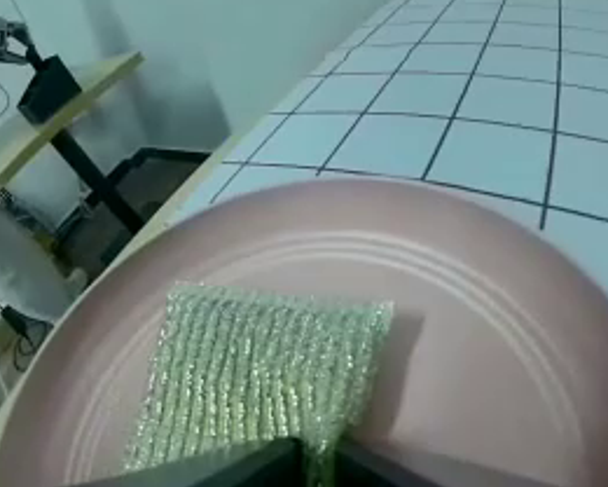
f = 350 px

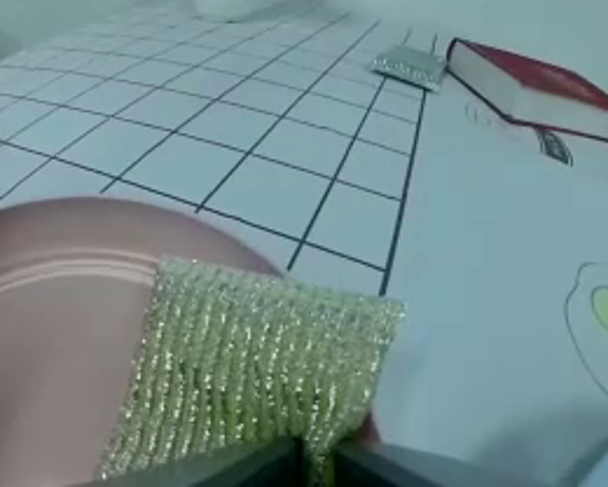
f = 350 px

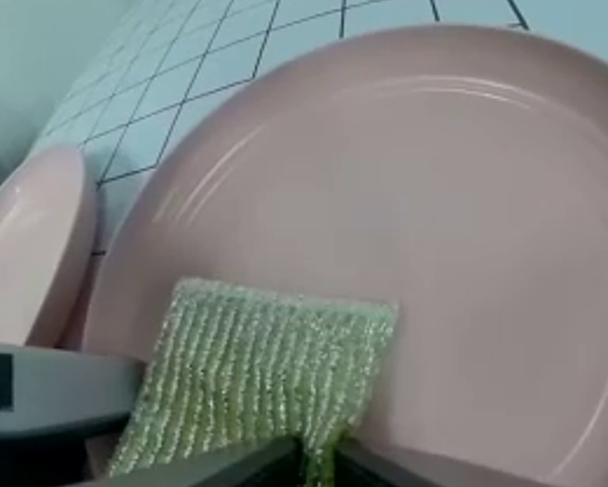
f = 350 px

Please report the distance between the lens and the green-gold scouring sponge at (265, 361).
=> about 116 mm
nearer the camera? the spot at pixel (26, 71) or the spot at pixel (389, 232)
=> the spot at pixel (389, 232)
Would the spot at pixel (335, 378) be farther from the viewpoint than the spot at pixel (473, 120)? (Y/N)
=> N
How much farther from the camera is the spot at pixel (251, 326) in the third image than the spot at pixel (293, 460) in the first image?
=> 26 mm
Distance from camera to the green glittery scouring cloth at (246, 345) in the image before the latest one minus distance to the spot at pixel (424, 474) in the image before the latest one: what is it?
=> about 38 mm
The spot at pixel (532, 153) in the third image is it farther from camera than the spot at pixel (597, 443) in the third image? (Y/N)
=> Y
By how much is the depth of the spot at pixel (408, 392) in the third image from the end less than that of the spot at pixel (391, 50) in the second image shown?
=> 328 mm
